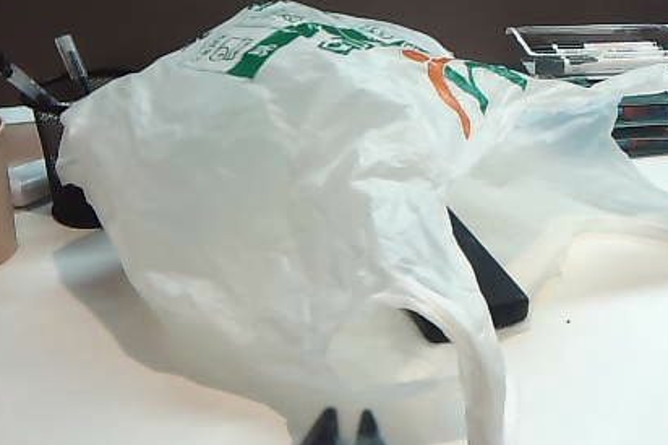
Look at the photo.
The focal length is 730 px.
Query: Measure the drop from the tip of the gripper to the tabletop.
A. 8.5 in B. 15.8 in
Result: A.
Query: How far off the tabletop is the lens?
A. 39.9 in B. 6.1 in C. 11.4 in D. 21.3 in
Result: C.
